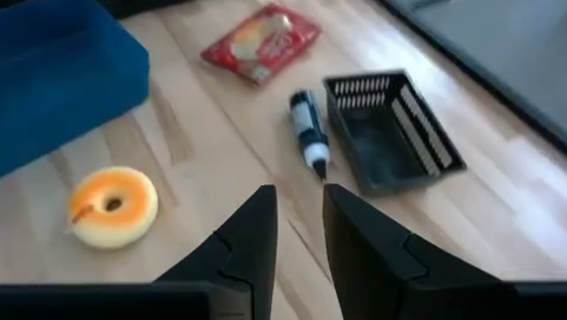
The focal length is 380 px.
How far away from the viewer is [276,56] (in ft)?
1.720

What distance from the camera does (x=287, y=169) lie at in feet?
1.443

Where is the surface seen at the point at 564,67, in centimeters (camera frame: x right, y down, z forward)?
(146.5, -48.1, 201.4)

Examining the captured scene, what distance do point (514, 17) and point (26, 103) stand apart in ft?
8.415

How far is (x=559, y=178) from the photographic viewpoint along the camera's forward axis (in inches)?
18.90

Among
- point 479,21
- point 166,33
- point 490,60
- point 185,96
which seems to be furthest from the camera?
point 479,21

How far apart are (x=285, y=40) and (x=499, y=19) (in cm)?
217.7

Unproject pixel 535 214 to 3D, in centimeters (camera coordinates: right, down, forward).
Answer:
(28.7, 6.1, 44.7)

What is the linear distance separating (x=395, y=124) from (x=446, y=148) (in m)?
0.084

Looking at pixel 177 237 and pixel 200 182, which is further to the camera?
pixel 200 182

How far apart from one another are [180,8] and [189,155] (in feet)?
0.928

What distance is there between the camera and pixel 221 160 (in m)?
0.437

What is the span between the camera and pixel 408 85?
47.5 cm

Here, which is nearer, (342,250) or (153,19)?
(342,250)

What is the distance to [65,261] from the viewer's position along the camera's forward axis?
1.159 feet

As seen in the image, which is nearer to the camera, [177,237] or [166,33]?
[177,237]

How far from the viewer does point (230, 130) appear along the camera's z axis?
463 millimetres

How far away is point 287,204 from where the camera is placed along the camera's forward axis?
0.415 metres

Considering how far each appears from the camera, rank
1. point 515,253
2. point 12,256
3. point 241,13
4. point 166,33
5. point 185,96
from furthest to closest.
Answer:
1. point 241,13
2. point 166,33
3. point 185,96
4. point 515,253
5. point 12,256

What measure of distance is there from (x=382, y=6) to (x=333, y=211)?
0.643 meters

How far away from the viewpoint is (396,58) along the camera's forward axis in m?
0.576

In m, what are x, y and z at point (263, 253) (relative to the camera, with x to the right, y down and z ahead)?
(-0.004, 0.017, 0.070)
